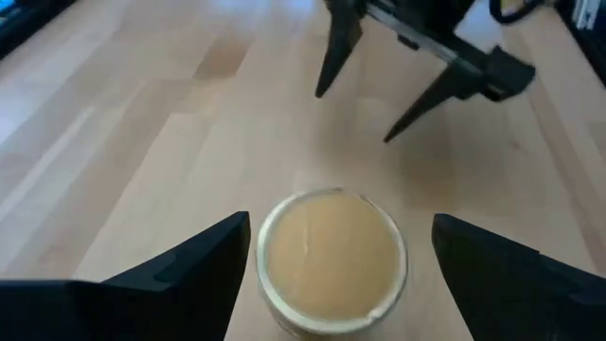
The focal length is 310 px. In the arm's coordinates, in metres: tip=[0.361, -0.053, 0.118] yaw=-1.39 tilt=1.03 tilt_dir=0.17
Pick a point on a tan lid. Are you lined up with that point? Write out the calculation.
Tan lid: pixel (331, 260)
Where the gripper would land if lowered vertically: (330, 245)
Gap right in the picture ~ 0.001 m
Gap up in the picture ~ -0.006 m
Picture right, in the arm's axes = (cos(yaw), sin(yaw)) = (cos(-1.39), sin(-1.39)) = (0.180, -0.984)
Picture up, in the arm's axes = (-sin(yaw), cos(yaw)) = (0.984, 0.180)
Move = gap right * picture right + gap up * picture up = 0.001 * (0.180, -0.984) + (-0.006) * (0.984, 0.180) = (-0.006, -0.002) m
New position = tip + move = (0.361, -0.053) + (-0.006, -0.002) = (0.355, -0.055) m
Length of the move = sqrt((-0.006)**2 + (-0.002)**2) = 0.006 m
Lined up (within 0.02 m)? 0.006 < 0.02, so yes
